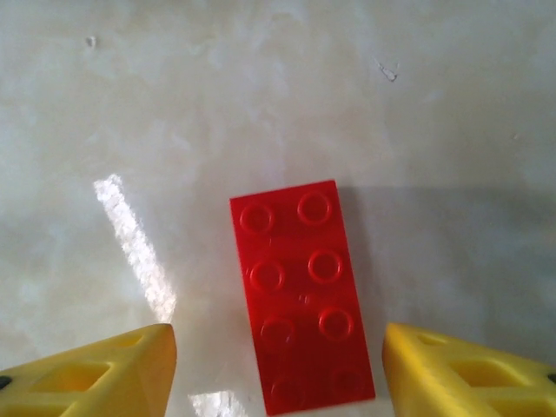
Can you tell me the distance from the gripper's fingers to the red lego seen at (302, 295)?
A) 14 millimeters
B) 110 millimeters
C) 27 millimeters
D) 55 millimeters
A
